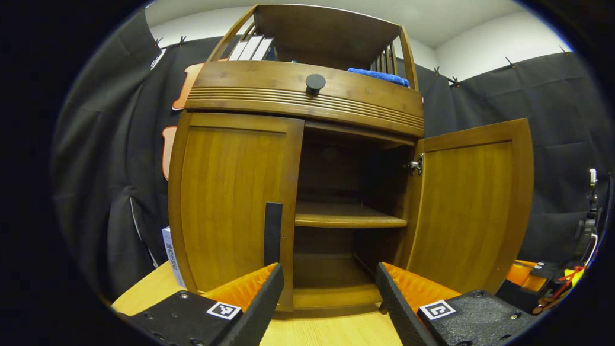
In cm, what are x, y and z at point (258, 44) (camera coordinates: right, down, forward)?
(-16.1, -42.4, 42.0)

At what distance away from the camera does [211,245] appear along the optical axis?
0.327m

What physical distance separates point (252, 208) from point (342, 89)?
1.067ft

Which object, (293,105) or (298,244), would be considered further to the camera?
(298,244)

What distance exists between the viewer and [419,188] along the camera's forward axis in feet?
1.172

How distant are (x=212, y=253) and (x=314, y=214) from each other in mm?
251

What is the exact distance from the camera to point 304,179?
703mm

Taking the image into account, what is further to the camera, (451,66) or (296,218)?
(451,66)

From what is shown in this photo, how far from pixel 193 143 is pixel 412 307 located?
0.414 m

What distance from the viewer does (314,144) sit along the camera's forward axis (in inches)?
27.00

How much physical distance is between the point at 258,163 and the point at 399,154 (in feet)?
1.160

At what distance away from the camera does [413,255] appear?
0.337 metres

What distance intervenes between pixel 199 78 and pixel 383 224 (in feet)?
1.823

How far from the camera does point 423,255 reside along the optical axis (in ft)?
1.009

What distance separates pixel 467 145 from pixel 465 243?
0.192 meters

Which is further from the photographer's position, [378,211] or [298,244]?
[298,244]

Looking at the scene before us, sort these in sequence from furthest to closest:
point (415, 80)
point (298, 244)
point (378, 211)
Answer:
1. point (298, 244)
2. point (378, 211)
3. point (415, 80)

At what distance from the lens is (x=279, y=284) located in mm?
132

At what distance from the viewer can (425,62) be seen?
1468mm

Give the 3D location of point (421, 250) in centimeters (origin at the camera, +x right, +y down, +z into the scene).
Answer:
(23.6, 19.0, 31.6)

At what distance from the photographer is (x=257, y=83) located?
34.2cm

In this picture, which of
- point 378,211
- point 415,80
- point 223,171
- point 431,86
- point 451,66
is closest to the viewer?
point 223,171

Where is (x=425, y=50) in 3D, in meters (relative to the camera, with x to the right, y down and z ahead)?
(1.324, -1.694, 1.465)
